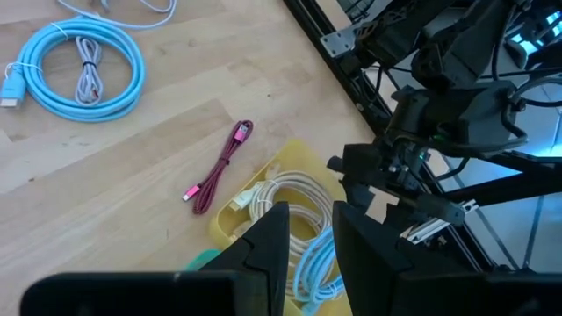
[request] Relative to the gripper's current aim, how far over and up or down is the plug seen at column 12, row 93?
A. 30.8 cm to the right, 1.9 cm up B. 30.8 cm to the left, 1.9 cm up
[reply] B
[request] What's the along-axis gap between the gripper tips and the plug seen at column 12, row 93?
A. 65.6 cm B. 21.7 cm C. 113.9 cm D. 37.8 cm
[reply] B
